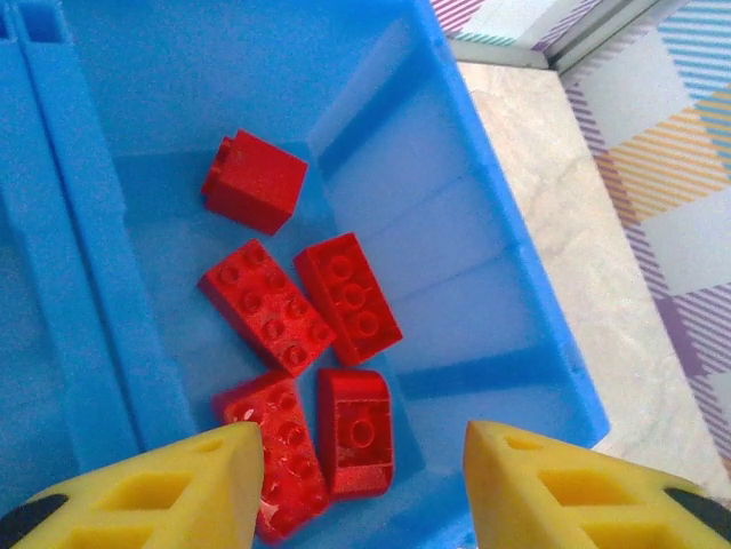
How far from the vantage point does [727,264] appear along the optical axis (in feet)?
1.443

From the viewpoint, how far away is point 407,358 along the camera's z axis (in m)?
0.242

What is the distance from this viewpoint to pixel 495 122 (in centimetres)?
38.4

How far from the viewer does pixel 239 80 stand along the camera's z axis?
191mm

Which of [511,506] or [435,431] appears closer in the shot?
[511,506]

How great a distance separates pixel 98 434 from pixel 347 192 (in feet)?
0.611

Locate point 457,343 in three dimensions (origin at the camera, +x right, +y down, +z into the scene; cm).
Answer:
(4.6, 3.2, 21.1)

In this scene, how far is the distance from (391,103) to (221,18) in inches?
3.31

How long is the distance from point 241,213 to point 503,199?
0.413ft

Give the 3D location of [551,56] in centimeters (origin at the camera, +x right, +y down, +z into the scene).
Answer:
(21.7, -24.8, 50.2)

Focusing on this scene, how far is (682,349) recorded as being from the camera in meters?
0.486

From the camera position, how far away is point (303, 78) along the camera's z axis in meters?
0.206

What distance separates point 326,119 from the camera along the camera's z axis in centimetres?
24.2

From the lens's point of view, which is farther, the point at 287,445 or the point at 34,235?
the point at 287,445

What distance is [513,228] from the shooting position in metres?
0.176

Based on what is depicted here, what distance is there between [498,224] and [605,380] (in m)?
0.253

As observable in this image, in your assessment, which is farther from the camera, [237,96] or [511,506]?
[237,96]

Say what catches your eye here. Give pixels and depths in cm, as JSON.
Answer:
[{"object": "blue tray", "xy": [388, 172], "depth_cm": 22.2}]
